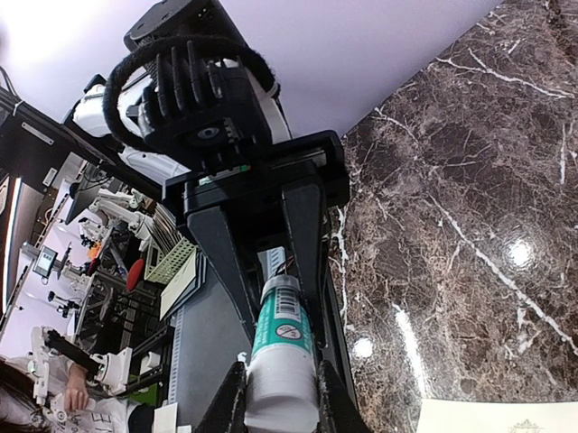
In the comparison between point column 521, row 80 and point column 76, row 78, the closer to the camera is point column 521, row 80.
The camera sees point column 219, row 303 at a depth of 0.637 metres.
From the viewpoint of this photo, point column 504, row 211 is 0.281 metres away.
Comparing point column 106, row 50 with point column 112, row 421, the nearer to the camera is point column 106, row 50.
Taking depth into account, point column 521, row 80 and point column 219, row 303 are 0.685 metres apart.
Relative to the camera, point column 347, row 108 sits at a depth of 0.588 metres.
